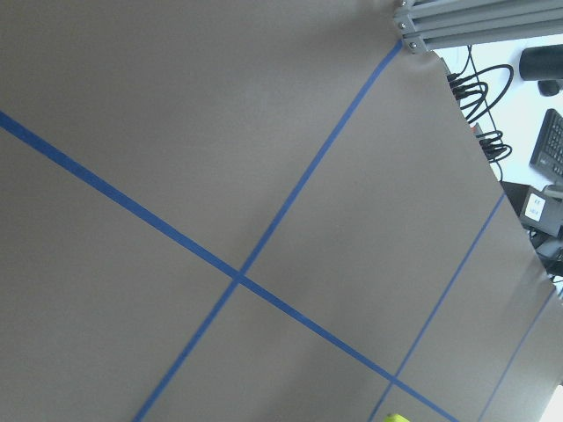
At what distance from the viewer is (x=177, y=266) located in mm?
441

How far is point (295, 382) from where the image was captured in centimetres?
61.7

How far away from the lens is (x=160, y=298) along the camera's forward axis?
0.440 meters

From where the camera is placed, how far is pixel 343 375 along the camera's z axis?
2.253 feet

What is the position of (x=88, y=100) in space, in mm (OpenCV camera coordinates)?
(-164, -95, 346)

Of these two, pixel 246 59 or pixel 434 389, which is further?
pixel 434 389

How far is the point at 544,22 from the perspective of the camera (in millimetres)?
406

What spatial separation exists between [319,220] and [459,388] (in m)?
0.666

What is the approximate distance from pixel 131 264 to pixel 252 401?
291 mm

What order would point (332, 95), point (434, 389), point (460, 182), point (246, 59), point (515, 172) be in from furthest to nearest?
1. point (515, 172)
2. point (434, 389)
3. point (460, 182)
4. point (332, 95)
5. point (246, 59)

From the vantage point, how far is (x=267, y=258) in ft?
1.694

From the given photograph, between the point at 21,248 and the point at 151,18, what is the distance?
0.228m

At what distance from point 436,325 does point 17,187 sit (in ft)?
2.497

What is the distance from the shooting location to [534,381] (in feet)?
3.429

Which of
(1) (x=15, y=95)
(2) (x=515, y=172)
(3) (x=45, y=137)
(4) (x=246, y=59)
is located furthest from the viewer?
(2) (x=515, y=172)

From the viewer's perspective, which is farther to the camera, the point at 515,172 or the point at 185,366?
the point at 515,172

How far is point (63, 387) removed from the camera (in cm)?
40.4

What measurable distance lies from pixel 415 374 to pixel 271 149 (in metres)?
0.602

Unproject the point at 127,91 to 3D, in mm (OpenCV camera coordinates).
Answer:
(-137, -107, 363)

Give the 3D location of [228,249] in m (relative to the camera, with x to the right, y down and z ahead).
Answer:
(-0.062, 0.043, 0.476)

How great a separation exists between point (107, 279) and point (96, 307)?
30mm

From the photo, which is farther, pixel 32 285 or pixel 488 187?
pixel 488 187

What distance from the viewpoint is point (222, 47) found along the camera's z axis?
0.405 metres
